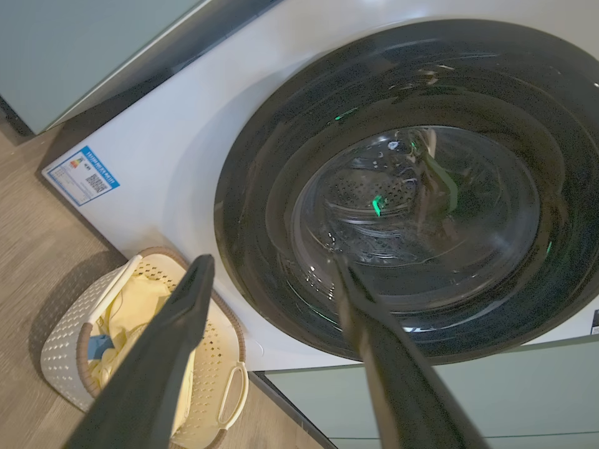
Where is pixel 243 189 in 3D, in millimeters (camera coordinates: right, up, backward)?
(-66, 40, -359)

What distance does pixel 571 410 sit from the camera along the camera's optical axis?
2.051ft

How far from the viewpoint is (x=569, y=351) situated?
0.50 m

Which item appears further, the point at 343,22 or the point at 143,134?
the point at 143,134

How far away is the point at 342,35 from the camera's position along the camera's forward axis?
273 millimetres

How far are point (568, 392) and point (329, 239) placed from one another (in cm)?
55.0

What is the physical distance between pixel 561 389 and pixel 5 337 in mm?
906

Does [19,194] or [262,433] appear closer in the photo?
[19,194]

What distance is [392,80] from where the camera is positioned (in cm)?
26.9

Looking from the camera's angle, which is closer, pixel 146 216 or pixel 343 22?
pixel 343 22

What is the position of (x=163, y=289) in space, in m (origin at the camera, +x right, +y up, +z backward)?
(-0.221, -0.108, -0.485)

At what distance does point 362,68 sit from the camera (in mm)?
262

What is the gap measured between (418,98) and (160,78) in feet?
0.91

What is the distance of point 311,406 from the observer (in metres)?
0.81

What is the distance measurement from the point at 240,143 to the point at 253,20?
0.12 meters

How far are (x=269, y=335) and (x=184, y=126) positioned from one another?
0.43 meters

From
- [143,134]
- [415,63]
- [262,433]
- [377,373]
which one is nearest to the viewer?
[377,373]

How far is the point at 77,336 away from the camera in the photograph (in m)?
0.33

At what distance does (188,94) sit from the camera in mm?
326

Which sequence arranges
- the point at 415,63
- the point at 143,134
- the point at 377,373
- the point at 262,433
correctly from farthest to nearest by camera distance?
the point at 262,433, the point at 143,134, the point at 415,63, the point at 377,373

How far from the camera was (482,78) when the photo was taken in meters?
0.26

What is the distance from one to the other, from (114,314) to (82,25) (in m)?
0.39

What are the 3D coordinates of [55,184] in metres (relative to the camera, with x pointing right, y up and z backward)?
(-0.384, 0.063, -0.447)
